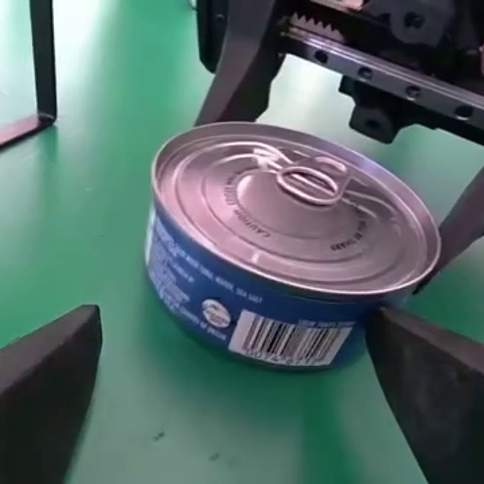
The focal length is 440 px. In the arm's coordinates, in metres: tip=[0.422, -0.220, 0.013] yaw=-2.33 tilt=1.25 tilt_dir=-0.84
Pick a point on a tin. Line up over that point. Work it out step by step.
Tin: at (291, 242)
Going straight down, the gripper lands at: (236, 322)
Offset right in the image ≈ 0.010 m
Offset up in the image ≈ 0.012 m
Image right, in the arm's axes = (cos(yaw), sin(yaw)) = (cos(-2.33), sin(-2.33)) = (-0.688, -0.725)
Image up, in the arm's axes = (-sin(yaw), cos(yaw)) = (0.725, -0.688)
Move = offset right · image right + offset up · image up = 0.010 · (-0.688, -0.725) + 0.012 · (0.725, -0.688) = (0.002, -0.016) m
Goal = tip + move = (0.422, -0.220) + (0.002, -0.016) = (0.424, -0.236) m
Length of the move = √(0.002² + (-0.016)²) = 0.016 m
Lined up already (within 0.02 m)? 0.016 < 0.02, so yes
